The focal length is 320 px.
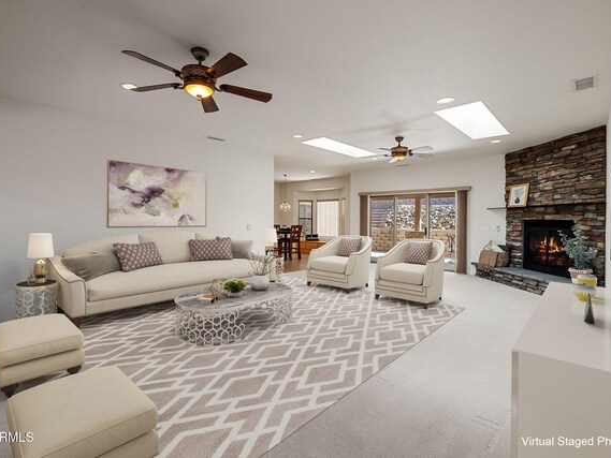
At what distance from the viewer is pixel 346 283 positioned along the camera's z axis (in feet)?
16.5

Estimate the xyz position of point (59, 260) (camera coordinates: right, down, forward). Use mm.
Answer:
(-2923, 370, 3714)

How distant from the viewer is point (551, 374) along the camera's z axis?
134cm

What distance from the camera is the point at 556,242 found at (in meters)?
5.70

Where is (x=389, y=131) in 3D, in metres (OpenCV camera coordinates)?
(1.31, -1.54, 5.01)

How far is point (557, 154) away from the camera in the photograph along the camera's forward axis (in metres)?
5.46

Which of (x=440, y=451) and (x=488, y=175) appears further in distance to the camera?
(x=488, y=175)

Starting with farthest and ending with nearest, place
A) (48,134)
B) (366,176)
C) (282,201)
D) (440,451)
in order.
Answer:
(282,201)
(366,176)
(48,134)
(440,451)

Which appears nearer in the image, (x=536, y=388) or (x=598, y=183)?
(x=536, y=388)

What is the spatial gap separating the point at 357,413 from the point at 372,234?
287 inches

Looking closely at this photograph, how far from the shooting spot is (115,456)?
4.21 ft

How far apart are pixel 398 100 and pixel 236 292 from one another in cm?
283

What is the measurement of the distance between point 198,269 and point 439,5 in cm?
384

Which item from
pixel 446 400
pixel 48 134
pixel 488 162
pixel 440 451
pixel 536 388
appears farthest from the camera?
pixel 488 162

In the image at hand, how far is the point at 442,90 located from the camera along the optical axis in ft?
11.2

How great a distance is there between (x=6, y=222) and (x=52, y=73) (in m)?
1.91

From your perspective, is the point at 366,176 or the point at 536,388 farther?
the point at 366,176

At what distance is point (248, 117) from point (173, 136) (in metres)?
1.62

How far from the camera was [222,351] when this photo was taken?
2.85 meters

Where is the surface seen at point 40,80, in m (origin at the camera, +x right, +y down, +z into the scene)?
(-2.71, -1.51, 3.19)

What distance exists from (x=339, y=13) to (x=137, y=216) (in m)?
4.04

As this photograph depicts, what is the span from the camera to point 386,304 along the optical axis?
4487 millimetres

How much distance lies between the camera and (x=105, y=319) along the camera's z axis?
3.72 meters
